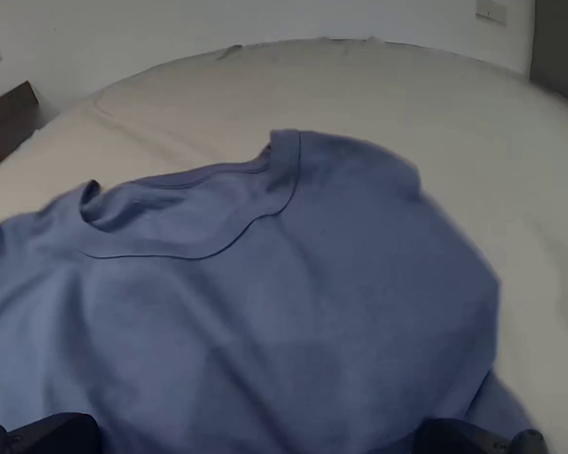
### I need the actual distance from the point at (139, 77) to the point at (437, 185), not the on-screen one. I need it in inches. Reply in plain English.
About 37.4 inches apart.

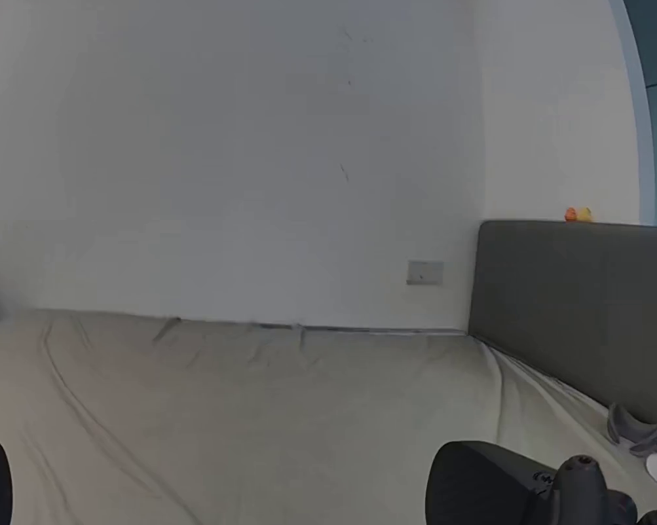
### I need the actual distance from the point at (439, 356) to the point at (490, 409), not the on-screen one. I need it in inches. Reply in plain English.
About 16.2 inches apart.

